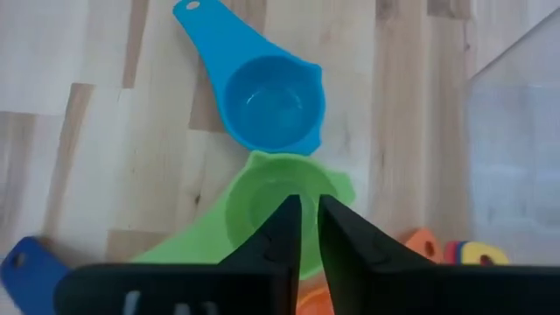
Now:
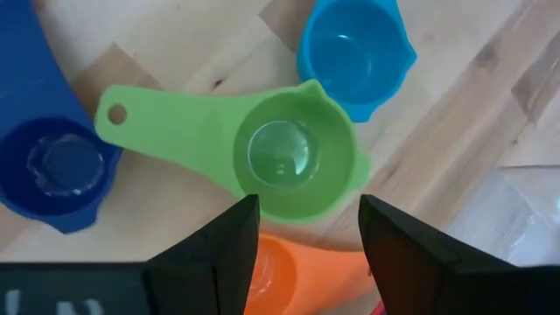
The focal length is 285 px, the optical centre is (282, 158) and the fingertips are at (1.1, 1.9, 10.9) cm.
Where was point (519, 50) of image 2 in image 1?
out of view
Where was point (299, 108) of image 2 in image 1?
[262, 173]
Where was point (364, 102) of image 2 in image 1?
[308, 130]
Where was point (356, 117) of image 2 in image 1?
[309, 149]
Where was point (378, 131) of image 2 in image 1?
[344, 135]
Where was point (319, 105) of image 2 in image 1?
[271, 163]
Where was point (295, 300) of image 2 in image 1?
out of view
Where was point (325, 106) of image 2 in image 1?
[276, 161]
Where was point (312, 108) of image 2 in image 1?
[270, 167]
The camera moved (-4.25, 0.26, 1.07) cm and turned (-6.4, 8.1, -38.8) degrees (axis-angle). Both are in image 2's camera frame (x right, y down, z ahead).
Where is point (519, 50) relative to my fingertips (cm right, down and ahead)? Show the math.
Same point in image 1: out of view, so can't triangulate
Estimated depth ~ 23.2 cm
Right of the camera ~ 19.6 cm
Down from the camera ~ -8.9 cm
Offset = (right, down, depth) - fingertips = (19.6, -8.9, 23.2) - (1.1, 1.9, 10.9) = (18.5, -10.8, 12.3) cm
If I closed now, would that point be between the fingertips? no
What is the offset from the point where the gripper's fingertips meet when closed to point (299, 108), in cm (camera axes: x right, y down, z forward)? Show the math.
Same point in image 1: (262, 173)
Lens distortion: small
Without the rotation = (262, 173) rotated by (6.4, -8.1, 38.8) degrees = (229, 114)
Disparity in x = 229 - 299 = -70 px
Pixels from centre = 229 - 282 = -53 px
Depth = (focal length * move right - pixels from centre * move ahead) / disparity = (285 * (-4.25) - (-53) * 1.07) / (-70) = (-1211.25 - (-56.71)) / (-70) = -1154.54 / (-70) = 16.5 cm
Right of the camera = (x - centre x) * depth / focal length = (299 - 282) * 16.5 / 285 = 1.0 cm
Down from the camera = (y - centre y) * depth / focal length = (108 - 158) * 16.5 / 285 = -2.9 cm
Offset = (right, down, depth) - fingertips = (1.0, -2.9, 16.5) - (1.1, 1.9, 10.9) = (-0.1, -4.8, 5.6) cm
If I closed now, would that point be between the fingertips? no
